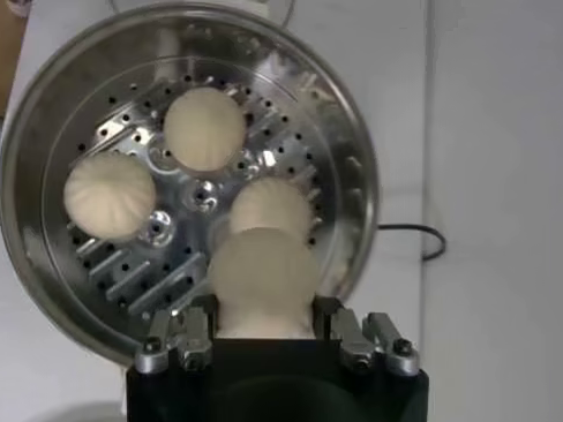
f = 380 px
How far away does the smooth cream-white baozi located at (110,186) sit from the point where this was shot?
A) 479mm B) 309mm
B
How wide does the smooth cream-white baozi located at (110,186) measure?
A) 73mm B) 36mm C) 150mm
A
